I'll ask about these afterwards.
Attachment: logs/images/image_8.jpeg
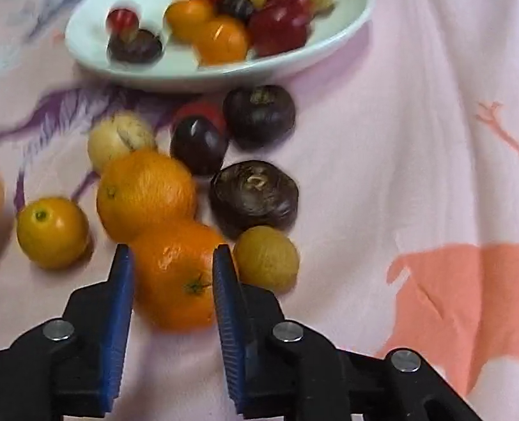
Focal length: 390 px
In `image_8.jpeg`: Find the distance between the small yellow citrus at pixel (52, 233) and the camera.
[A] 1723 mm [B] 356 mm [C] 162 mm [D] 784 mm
[C]
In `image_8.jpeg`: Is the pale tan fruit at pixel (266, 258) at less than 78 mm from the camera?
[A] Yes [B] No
[B]
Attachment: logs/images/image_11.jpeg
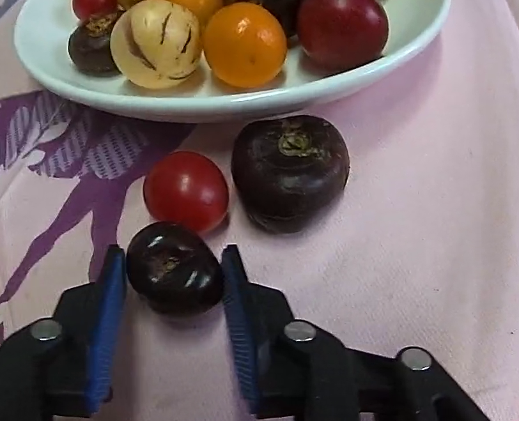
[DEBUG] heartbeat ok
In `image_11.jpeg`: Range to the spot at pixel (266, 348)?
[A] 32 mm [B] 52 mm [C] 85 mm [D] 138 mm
[C]
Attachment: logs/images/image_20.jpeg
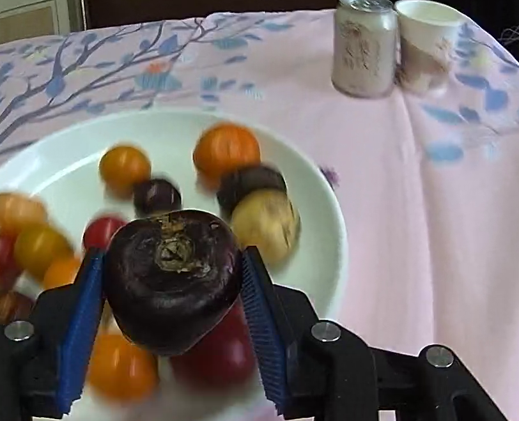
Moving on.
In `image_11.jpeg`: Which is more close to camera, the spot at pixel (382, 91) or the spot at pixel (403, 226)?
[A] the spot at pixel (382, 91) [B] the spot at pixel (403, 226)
[B]
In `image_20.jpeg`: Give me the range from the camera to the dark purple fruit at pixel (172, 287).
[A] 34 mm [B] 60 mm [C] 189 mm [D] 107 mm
[D]
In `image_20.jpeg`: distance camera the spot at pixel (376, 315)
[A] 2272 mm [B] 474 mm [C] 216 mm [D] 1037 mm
[C]
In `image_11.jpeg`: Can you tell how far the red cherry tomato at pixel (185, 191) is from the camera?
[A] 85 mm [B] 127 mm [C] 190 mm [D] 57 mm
[B]
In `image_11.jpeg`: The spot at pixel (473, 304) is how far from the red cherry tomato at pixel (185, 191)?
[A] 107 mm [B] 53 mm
[A]
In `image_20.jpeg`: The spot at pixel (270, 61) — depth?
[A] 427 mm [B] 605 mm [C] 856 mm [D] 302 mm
[A]
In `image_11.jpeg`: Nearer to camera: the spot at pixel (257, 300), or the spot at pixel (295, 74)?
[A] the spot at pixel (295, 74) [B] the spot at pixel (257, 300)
[B]
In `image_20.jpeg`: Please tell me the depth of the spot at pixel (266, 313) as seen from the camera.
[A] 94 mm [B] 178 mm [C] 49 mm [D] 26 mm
[A]
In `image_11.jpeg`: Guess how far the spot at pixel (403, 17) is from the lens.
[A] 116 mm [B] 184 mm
[B]
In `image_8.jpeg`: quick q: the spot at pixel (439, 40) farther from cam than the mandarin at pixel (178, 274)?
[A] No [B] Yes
[B]
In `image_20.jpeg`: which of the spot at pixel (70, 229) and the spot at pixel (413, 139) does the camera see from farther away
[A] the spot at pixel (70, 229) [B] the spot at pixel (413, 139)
[B]
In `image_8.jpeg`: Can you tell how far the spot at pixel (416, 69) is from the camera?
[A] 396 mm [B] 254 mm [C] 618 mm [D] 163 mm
[B]
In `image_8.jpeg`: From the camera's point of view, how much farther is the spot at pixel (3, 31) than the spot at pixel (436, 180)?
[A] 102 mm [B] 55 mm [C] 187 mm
[C]
